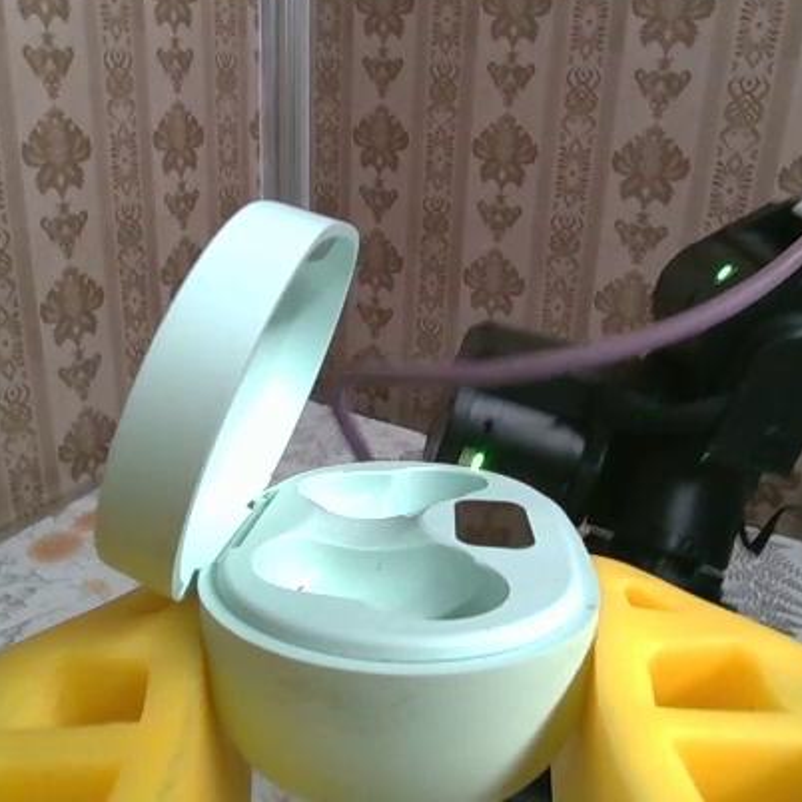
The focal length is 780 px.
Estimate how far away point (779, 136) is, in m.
0.64
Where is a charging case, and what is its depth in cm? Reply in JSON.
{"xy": [439, 597], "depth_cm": 7.5}
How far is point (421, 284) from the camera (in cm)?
85.2
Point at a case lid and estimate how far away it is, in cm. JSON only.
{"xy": [226, 378], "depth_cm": 6.4}
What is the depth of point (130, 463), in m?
0.07
